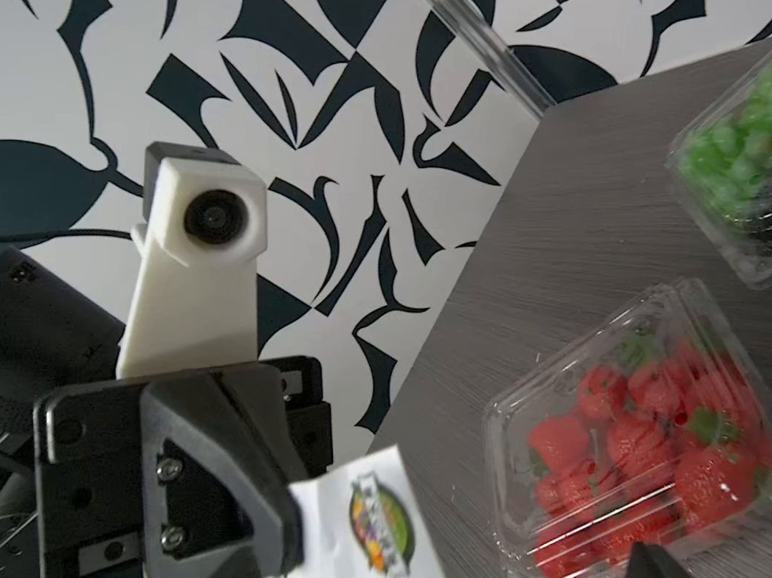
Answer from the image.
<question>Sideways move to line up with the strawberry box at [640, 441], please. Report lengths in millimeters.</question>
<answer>119 to the right</answer>
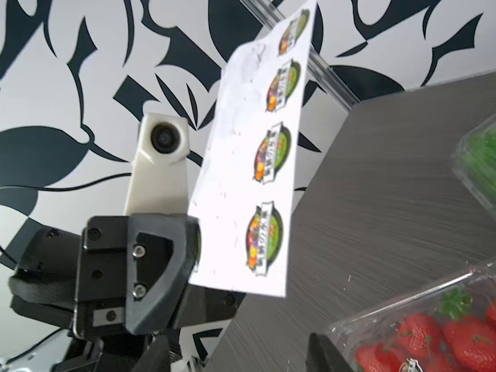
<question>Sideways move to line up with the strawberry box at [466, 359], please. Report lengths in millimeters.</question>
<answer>184 to the right</answer>
